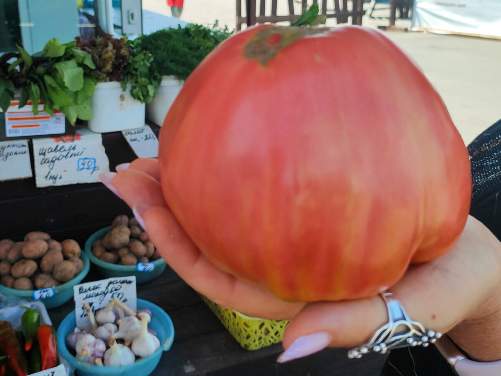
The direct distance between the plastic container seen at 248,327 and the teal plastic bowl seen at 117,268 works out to 28.4 centimeters.
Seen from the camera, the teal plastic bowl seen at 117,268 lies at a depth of 123.9 centimeters.
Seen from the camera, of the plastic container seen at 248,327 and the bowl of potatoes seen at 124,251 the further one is the bowl of potatoes.
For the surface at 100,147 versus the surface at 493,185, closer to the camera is the surface at 493,185.
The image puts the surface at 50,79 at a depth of 113.7 centimeters.
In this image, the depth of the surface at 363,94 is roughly 63.5 centimeters.
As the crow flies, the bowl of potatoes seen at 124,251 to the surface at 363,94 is 74.5 centimeters.
